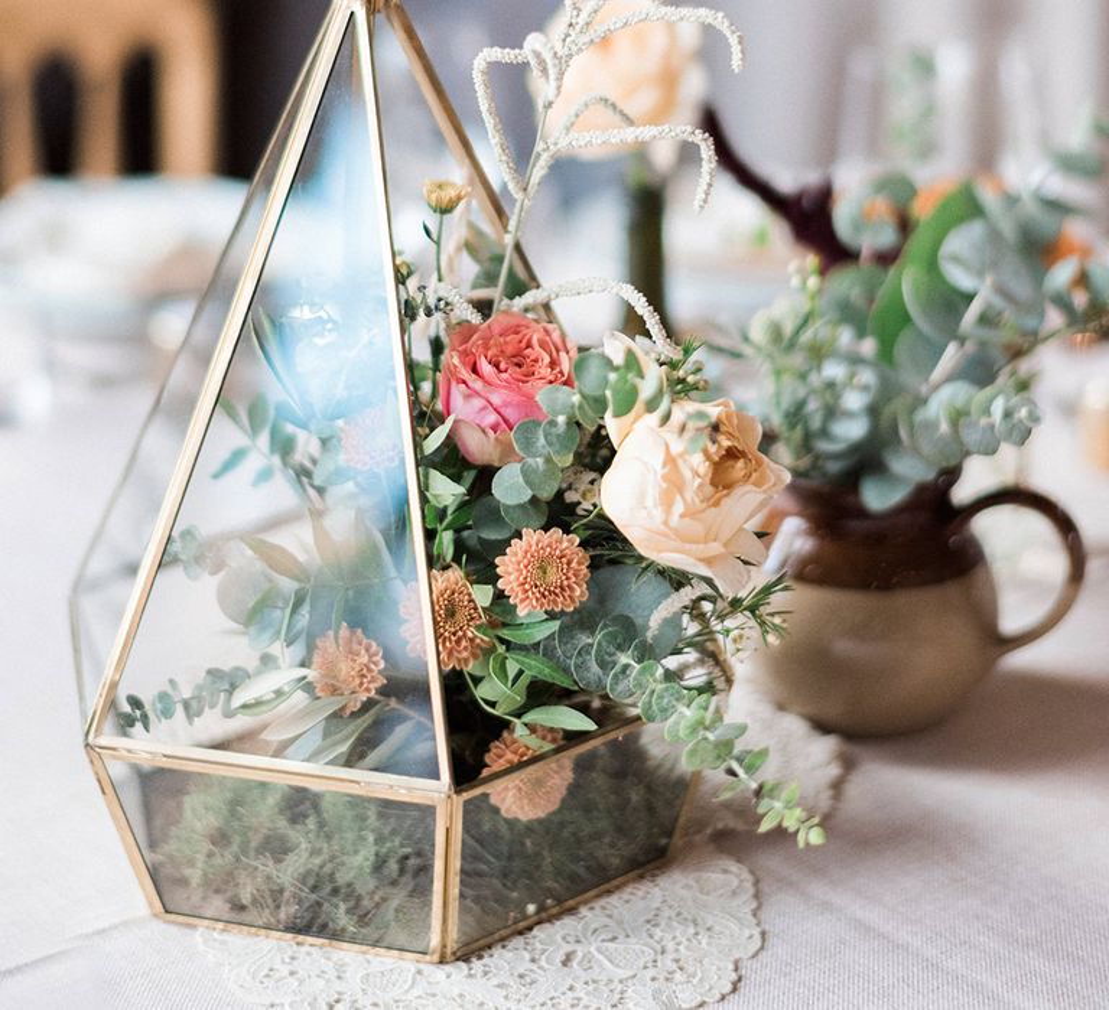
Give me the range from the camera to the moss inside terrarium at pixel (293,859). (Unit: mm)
656
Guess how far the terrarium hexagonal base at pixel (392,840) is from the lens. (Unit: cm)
64.2
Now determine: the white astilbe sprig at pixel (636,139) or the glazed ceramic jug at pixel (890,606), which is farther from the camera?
glazed ceramic jug
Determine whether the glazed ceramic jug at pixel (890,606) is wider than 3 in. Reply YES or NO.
YES
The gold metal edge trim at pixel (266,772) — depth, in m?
0.637
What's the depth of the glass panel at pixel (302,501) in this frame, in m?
0.678
